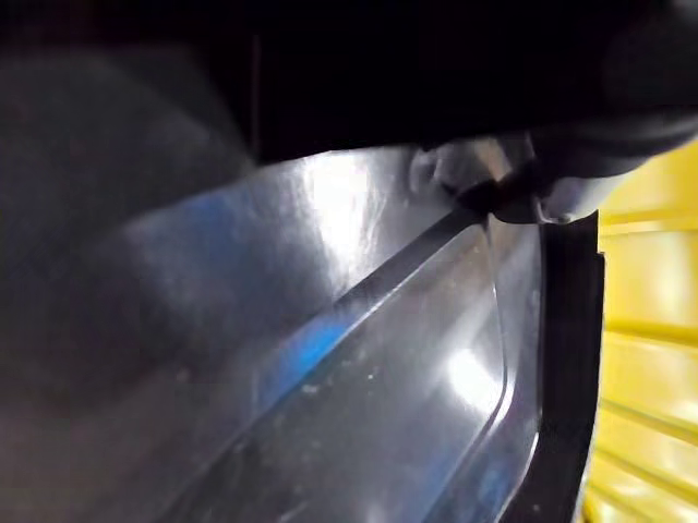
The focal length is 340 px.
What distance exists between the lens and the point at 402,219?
92 mm

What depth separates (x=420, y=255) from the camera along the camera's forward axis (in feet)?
0.32

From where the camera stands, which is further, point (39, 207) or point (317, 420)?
point (317, 420)

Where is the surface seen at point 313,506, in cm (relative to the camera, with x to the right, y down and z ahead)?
(-1.0, 5.2, 7.9)

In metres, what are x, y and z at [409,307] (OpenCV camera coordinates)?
(0.015, 0.007, 0.094)

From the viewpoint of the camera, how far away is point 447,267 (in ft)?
0.35

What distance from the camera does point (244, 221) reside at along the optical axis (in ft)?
0.20

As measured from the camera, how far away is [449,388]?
11.1cm

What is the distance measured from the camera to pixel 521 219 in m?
0.10

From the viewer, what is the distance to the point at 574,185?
0.07 meters

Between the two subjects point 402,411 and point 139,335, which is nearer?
point 139,335

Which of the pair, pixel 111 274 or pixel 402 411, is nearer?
pixel 111 274

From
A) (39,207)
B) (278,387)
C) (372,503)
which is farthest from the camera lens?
(372,503)

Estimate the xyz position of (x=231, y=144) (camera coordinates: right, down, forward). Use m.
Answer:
(-0.022, -0.024, 0.060)

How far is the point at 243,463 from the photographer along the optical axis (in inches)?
2.55

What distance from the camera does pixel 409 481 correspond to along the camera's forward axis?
100mm

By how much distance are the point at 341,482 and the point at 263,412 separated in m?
0.03

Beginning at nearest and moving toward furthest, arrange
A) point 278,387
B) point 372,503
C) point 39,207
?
point 39,207, point 278,387, point 372,503

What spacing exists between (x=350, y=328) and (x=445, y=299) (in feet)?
0.13

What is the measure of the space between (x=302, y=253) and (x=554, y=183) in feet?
0.19

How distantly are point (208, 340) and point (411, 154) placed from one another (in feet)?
0.22

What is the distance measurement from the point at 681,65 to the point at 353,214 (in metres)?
0.06
